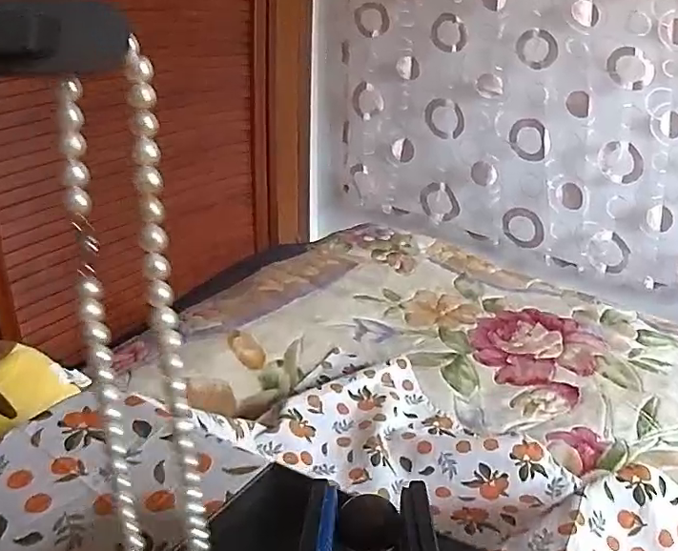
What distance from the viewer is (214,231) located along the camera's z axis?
4.278 feet

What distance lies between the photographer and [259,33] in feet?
4.122

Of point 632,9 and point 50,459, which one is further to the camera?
point 632,9

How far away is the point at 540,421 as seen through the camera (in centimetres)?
86.6

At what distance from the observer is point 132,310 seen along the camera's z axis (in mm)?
1129

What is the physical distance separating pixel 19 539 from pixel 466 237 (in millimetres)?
2025

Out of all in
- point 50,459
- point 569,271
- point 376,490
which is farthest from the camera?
point 569,271

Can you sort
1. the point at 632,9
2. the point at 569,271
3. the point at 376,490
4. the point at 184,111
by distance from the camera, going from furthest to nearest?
the point at 569,271, the point at 632,9, the point at 184,111, the point at 376,490

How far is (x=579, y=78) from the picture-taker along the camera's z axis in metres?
1.778

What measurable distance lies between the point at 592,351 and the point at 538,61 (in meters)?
1.192

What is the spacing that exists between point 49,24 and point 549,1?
2000mm

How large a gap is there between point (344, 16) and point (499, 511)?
1.993 m

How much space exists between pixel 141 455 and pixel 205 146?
3.063ft

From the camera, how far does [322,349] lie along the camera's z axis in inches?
40.68

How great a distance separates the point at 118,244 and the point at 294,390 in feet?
1.480

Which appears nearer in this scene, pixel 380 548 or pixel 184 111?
pixel 380 548

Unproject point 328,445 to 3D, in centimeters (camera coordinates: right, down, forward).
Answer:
(-1.5, 23.0, 77.6)

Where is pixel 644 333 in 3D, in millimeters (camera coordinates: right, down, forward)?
(639, 106, 1113)

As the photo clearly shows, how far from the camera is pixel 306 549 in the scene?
9.0cm

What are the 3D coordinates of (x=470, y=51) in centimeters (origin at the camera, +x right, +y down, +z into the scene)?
(45.4, -80.8, 195.7)

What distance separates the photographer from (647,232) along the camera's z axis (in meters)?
1.804

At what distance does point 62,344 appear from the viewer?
38.90 inches

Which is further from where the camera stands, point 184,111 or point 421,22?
point 421,22
